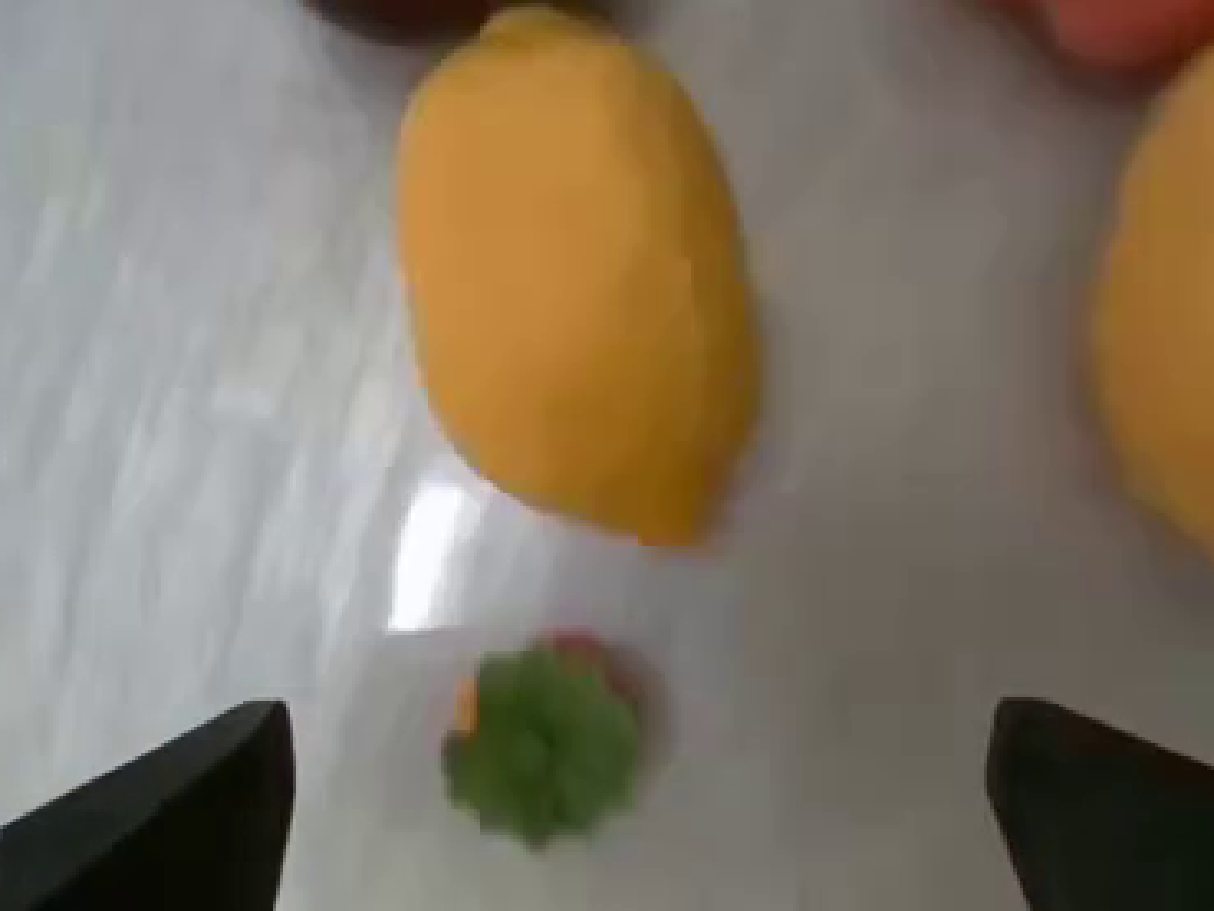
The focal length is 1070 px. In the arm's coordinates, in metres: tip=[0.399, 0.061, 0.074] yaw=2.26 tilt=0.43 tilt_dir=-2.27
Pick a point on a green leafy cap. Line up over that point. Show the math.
Green leafy cap: at (541, 741)
Where the gripper would land: (638, 711)
Gap right in the image ≈ -0.016 m
Gap up in the image ≈ -0.005 m
Image right, in the arm's axes = (cos(yaw), sin(yaw)) = (cos(2.26), sin(2.26)) = (-0.636, 0.772)
Image up, in the arm's axes = (-sin(yaw), cos(yaw)) = (-0.772, -0.636)
Move = gap right × image right + gap up × image up = -0.016 × (-0.636, 0.772) + (-0.005) × (-0.772, -0.636) = (0.014, -0.009) m
New position = tip + move = (0.399, 0.061) + (0.014, -0.009) = (0.413, 0.052) m
Length of the move = √(0.014² + (-0.009)²) = 0.017 m
Lined up before the move (within 0.02 m)? 0.017 < 0.02, so yes
